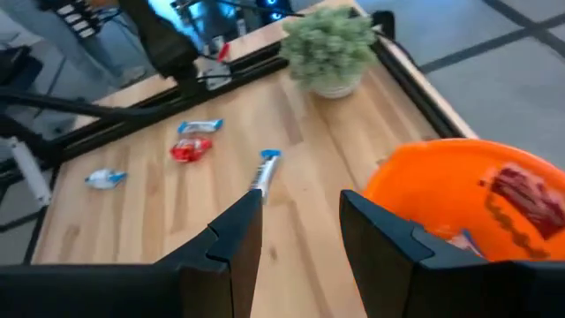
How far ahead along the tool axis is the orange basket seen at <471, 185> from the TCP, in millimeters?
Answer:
Approximately 161 mm
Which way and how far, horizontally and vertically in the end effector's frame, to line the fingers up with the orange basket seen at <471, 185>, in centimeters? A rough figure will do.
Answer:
Right: 18 cm; down: 7 cm
